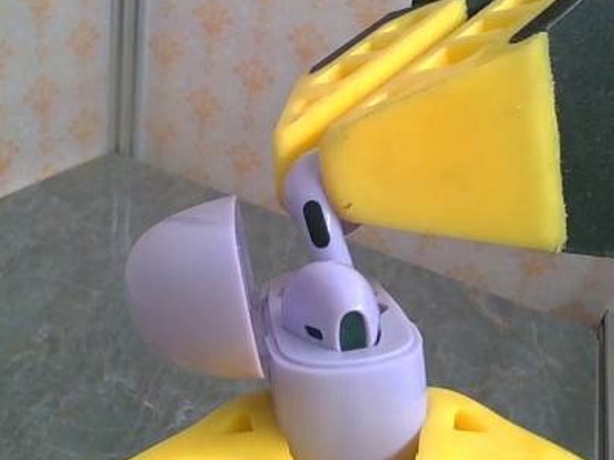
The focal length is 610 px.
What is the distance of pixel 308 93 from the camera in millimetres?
119

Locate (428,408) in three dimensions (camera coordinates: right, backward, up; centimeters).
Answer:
(1.8, -8.8, -2.6)

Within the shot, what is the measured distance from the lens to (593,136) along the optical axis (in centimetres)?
9.6

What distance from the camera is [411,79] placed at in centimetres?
10.1

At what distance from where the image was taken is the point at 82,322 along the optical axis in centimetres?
58.0

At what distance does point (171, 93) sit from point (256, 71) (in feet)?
0.48

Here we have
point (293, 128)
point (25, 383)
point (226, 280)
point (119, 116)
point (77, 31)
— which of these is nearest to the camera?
point (226, 280)

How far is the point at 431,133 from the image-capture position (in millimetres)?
91

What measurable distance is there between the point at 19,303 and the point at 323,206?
0.56 m

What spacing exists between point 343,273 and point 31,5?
0.76 m

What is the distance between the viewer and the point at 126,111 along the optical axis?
0.90 metres

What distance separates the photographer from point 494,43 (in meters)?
0.10

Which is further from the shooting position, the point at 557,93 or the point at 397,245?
the point at 397,245

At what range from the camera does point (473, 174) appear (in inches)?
3.62

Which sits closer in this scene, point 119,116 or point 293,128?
point 293,128

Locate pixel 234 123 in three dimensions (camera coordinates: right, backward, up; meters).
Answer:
(-0.101, -0.859, 0.151)

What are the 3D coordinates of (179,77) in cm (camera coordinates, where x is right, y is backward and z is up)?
(-18.1, -86.6, 21.8)

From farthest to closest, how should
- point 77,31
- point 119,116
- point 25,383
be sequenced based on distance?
point 119,116
point 77,31
point 25,383

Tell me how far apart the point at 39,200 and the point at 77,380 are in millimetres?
312

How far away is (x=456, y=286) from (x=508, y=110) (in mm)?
670

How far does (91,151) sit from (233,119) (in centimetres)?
22.0

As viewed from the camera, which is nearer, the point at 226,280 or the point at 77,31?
the point at 226,280

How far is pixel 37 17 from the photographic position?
733 mm
